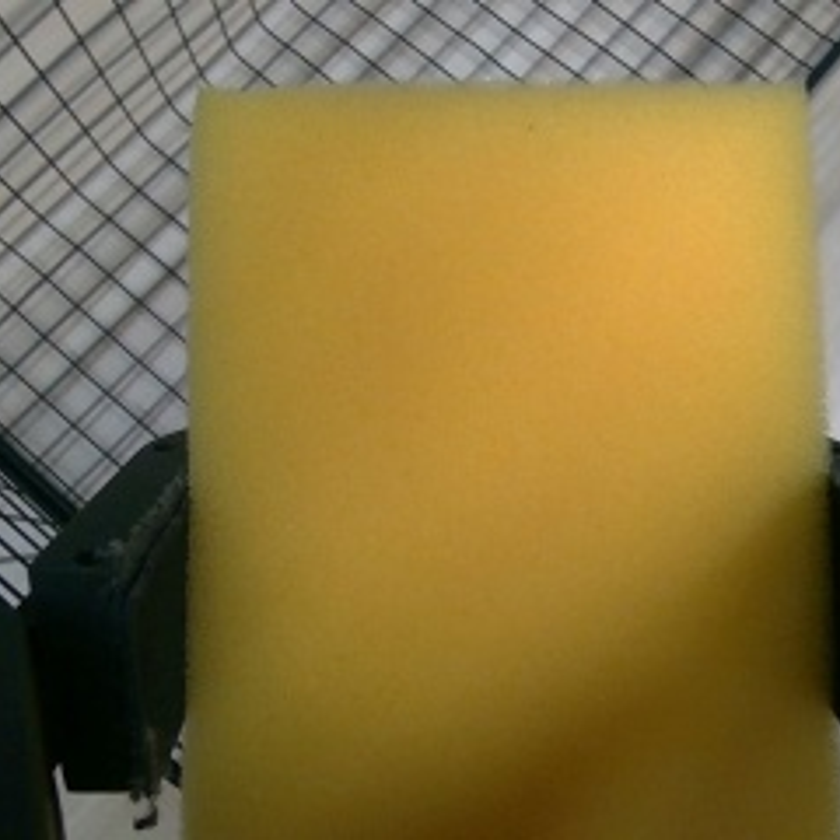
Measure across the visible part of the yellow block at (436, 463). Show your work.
True span ≈ 6.5 cm
Endpoints: (194, 463), (824, 463)
Span in the image = 824 − 194 = 630 px
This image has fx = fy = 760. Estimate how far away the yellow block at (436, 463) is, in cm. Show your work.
Distance = focal length × true span / span in the image = 760 × 6.5 / 630 = 7.8 cm
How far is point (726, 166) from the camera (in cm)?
7.9
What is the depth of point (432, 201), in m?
0.077
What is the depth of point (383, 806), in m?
0.075
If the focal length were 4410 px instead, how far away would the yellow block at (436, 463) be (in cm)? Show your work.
Distance = focal length × true span / span in the image = 4410 × 6.5 / 630 = 45.5 cm
